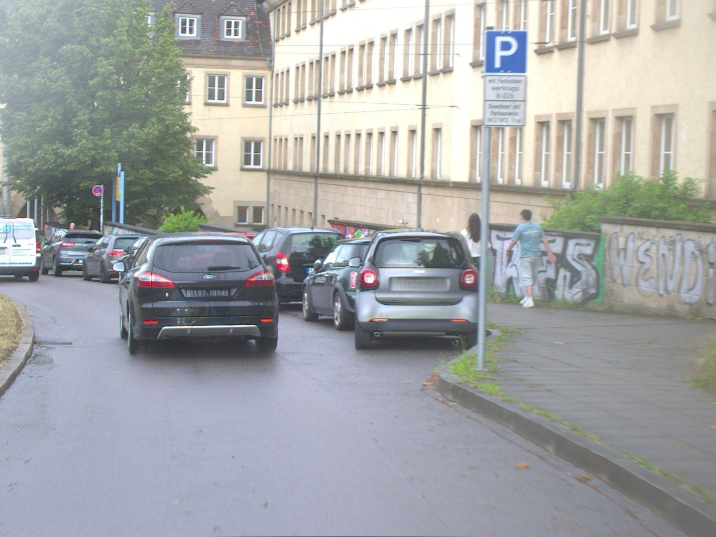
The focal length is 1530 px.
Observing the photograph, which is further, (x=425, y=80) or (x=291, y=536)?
(x=425, y=80)

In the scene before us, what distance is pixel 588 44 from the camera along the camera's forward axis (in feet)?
132

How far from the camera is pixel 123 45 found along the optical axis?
6595 cm

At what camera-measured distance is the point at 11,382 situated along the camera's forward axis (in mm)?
14205

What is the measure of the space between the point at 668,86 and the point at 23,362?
21.9 meters

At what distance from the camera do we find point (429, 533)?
7694 millimetres

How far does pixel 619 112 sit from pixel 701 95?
524cm

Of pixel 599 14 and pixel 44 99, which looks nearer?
pixel 599 14

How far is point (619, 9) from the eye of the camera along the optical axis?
38800 mm

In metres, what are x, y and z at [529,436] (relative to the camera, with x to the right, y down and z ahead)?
(1.22, 1.20, 11.01)

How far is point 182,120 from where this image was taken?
66.3m

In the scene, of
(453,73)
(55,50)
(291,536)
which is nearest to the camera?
(291,536)

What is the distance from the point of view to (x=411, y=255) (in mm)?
19296

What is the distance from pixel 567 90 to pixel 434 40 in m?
16.2

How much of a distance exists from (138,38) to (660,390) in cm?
5499

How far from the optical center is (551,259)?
90.0 feet

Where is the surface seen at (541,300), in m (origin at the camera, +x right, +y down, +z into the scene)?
(3.27, 0.56, 27.43)

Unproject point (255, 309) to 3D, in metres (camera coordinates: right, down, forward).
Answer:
(-1.17, 0.47, 17.53)

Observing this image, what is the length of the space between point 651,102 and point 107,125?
36009 mm

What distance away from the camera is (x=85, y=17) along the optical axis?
227 ft

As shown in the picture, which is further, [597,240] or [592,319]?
[597,240]

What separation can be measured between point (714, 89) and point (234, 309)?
17977 mm

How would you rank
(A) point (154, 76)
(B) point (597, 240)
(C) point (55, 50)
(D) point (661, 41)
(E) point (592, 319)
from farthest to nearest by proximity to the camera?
(A) point (154, 76), (C) point (55, 50), (D) point (661, 41), (B) point (597, 240), (E) point (592, 319)
